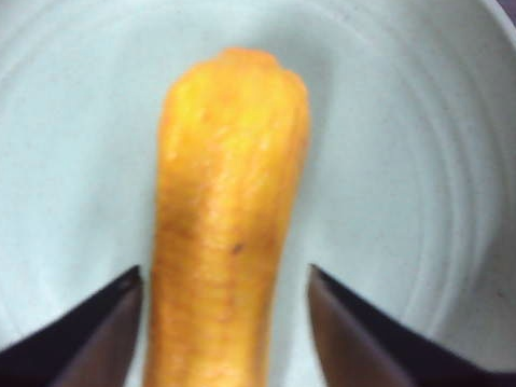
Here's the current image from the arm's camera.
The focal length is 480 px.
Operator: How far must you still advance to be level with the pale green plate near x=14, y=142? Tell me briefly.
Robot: The pale green plate near x=14, y=142: 1.3 inches.
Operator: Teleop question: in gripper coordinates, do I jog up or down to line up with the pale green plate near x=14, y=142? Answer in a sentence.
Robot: Shift up.
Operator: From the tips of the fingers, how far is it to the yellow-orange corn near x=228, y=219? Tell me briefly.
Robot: Close to 0.9 inches.
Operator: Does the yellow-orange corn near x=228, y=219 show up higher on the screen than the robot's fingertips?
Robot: Yes.
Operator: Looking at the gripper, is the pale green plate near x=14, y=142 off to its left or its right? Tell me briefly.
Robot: Left, no doubt.
